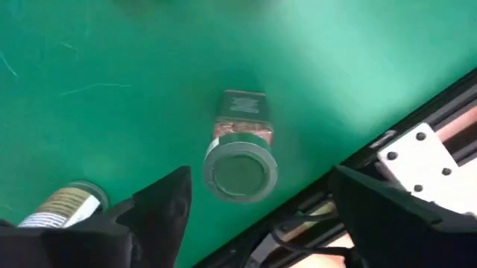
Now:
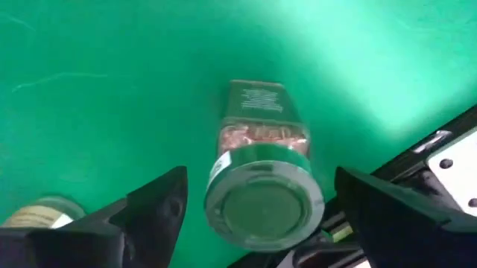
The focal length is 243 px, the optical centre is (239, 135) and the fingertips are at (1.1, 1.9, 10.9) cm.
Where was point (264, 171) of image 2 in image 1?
[239, 147]
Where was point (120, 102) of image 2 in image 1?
[139, 105]
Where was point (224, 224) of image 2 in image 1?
[214, 182]
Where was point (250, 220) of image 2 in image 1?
[231, 181]
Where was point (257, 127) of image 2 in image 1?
[239, 123]
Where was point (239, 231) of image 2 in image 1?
[225, 189]
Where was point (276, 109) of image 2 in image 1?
[254, 112]
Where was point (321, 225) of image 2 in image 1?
[297, 206]
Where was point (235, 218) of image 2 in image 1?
[222, 179]
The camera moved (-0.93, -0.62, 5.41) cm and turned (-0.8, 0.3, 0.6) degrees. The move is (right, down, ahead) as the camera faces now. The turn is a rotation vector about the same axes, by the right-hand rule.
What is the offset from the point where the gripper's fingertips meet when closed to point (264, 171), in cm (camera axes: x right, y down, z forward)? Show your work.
Match in image 1: (239, 147)
Lens distortion: small
Without the rotation = (239, 147) rotated by (0.8, -0.3, -0.6) degrees = (238, 144)
Parallax in y = 144 - 171 = -27 px
Pixels from centre = 144 - 135 = 9 px
Depth = (focal length * move down - pixels from centre * move ahead) / parallax = (243 * (-0.62) - 9 * 5.41) / (-27) = (-150.66 - 48.69) / (-27) = -199.35 / (-27) = 7.4 cm
Right of the camera = (x - centre x) * depth / focal length = (264 - 239) * 7.4 / 243 = 0.8 cm
Down from the camera = (y - centre y) * depth / focal length = (171 - 135) * 7.4 / 243 = 1.1 cm
Offset = (right, down, depth) - fingertips = (0.8, 1.1, 7.4) - (1.1, 1.9, 10.9) = (-0.3, -0.8, -3.5) cm
Between the fingers? no
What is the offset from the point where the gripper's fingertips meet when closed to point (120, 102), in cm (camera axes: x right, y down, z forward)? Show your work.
Match in image 1: (139, 105)
Lens distortion: small
Without the rotation = (139, 105) rotated by (0.8, -0.3, -0.6) degrees = (137, 103)
Parallax in x = 137 - 120 = 17 px
Pixels from centre = 137 - 239 = -102 px
Depth = (focal length * move right - pixels from centre * move ahead) / parallax = (243 * (-0.93) - (-102) * 5.41) / 17 = (-225.99 - (-551.82)) / 17 = 325.83 / 17 = 19.2 cm
Right of the camera = (x - centre x) * depth / focal length = (120 - 239) * 19.2 / 243 = -9.4 cm
Down from the camera = (y - centre y) * depth / focal length = (102 - 135) * 19.2 / 243 = -2.6 cm
Offset = (right, down, depth) - fingertips = (-9.4, -2.6, 19.2) - (1.1, 1.9, 10.9) = (-10.5, -4.5, 8.3) cm
Between the fingers? no
